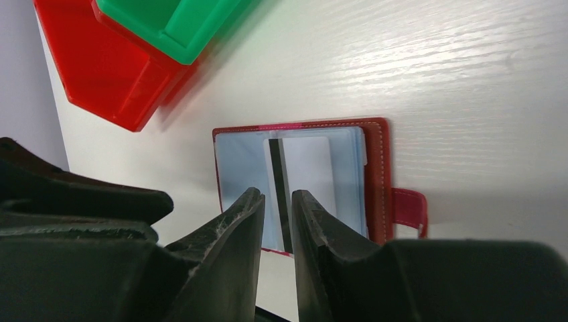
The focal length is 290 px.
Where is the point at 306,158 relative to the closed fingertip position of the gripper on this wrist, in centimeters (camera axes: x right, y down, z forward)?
(2.0, -1.9, 5.2)

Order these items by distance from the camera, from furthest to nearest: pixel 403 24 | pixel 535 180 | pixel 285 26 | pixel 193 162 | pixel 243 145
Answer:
pixel 193 162, pixel 243 145, pixel 285 26, pixel 403 24, pixel 535 180

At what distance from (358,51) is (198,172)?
197mm

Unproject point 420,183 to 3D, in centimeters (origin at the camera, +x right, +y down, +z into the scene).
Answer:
(7.7, 1.3, 16.0)

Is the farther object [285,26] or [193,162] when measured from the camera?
[193,162]

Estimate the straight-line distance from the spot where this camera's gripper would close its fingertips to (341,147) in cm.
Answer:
5.8

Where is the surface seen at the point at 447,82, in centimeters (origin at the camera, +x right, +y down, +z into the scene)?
(8.3, -3.9, 14.3)

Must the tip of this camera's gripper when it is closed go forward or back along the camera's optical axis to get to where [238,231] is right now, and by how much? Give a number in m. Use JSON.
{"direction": "back", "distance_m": 0.062}

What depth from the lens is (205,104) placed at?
0.884 ft

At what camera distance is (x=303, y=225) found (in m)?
0.099

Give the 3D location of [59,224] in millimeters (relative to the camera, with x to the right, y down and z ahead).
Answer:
(-124, 36, 159)

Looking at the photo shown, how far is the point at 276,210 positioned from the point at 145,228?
3.70 inches

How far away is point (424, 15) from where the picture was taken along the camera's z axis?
14.5cm

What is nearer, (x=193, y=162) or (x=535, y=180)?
(x=535, y=180)

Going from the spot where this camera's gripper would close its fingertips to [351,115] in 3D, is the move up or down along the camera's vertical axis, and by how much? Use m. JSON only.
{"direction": "up", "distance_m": 0.046}

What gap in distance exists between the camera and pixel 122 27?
0.676ft

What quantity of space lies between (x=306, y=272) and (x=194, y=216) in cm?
25.3

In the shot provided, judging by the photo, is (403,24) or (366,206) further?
(366,206)

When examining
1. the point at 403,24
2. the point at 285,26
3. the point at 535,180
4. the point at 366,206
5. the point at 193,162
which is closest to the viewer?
the point at 535,180

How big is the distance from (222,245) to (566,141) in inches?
5.71

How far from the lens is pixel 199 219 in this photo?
31.0 cm

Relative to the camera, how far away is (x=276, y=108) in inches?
8.52

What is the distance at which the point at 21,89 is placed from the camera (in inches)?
22.31

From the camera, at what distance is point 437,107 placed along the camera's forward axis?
5.82 inches

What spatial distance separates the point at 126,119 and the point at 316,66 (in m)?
0.208

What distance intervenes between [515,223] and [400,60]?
0.098m

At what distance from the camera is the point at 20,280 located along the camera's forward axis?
3.1cm
